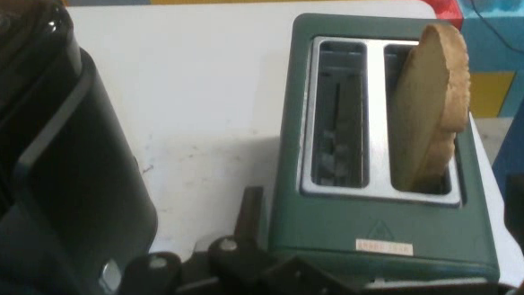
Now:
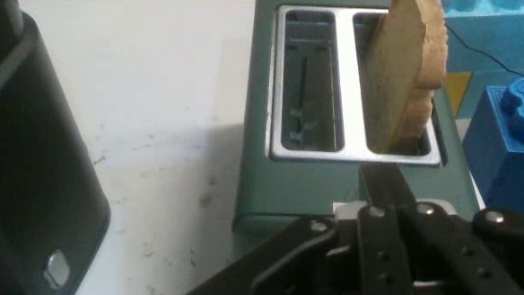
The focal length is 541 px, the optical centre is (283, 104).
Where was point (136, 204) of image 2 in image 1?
[180, 212]
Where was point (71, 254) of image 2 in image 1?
[122, 262]
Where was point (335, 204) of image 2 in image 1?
[358, 241]
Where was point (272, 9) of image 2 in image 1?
[307, 40]
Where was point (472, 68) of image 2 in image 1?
[515, 68]
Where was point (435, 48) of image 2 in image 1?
[457, 95]
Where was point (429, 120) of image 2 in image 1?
[451, 159]
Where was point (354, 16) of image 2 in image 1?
[385, 47]
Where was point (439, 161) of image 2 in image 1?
[459, 201]
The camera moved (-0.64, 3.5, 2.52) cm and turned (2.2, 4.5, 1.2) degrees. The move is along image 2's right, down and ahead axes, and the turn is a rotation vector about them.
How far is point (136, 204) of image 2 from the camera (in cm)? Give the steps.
Match in image 1: (180, 212)
Lens distortion: small
Without the rotation = (180, 212) rotated by (-2.2, -4.5, -1.2) degrees = (137, 239)
Parallax in y = 239 - 204 = 35 px
Pixels from centre = 239 - 104 = 135 px
Depth = (focal length × move down - pixels from centre × move ahead) / parallax = (541 × 3.5 - 135 × 2.52) / 35 = (1893.5 - 340.2) / 35 = 1553.3 / 35 = 44.4 cm
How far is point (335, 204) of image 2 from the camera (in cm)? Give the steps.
Match in image 1: (358, 241)
Lens distortion: small
Without the rotation = (358, 241) rotated by (-2.2, -4.5, -1.2) degrees = (319, 261)
Parallax in y = 261 - 204 = 57 px
Pixels from centre = 261 - 104 = 157 px
Depth = (focal length × move down - pixels from centre × move ahead) / parallax = (541 × 3.5 - 157 × 2.52) / 57 = (1893.5 - 395.64) / 57 = 1497.86 / 57 = 26.3 cm
